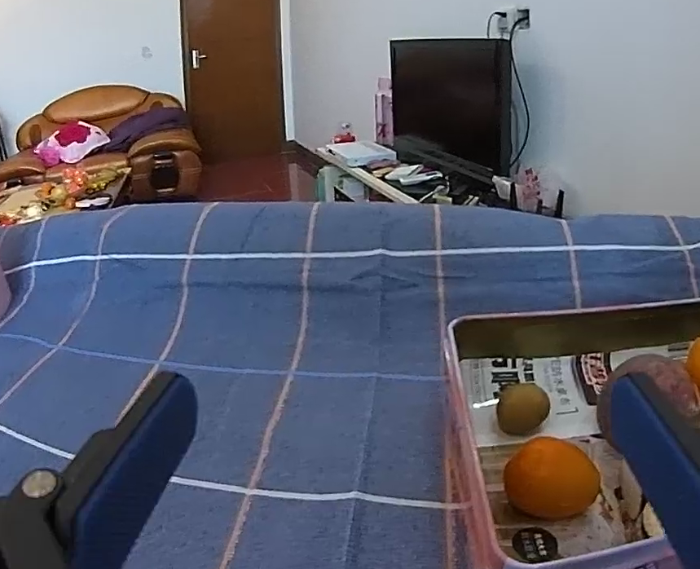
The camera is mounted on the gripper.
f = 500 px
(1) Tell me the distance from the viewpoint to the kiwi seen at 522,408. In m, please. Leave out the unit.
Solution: 0.23
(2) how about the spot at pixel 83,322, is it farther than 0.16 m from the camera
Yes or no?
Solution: yes
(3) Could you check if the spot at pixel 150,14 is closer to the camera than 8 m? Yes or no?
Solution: yes
